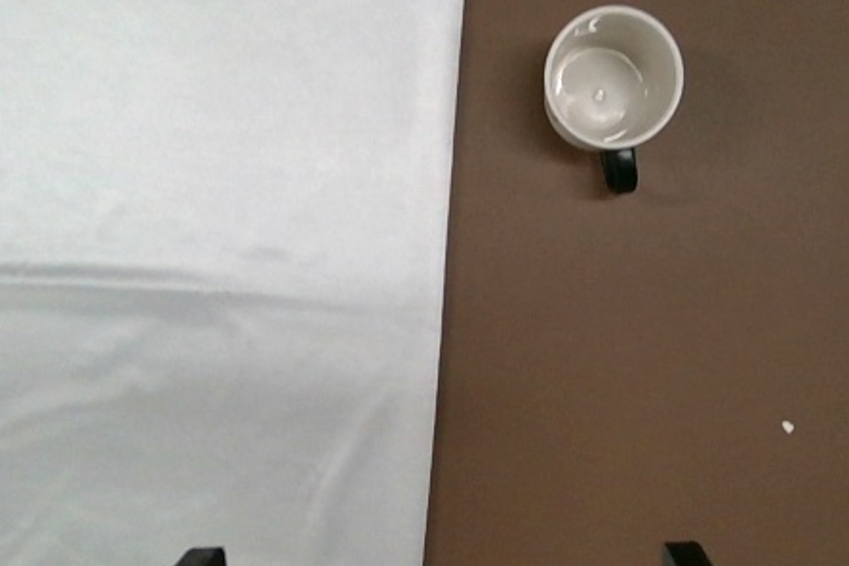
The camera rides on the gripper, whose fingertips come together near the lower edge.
How do I reposition the tool tip sideways and up or down so it's aimed at the black handle @ [619, 168]?
Right 10.6 centimetres and up 10.2 centimetres
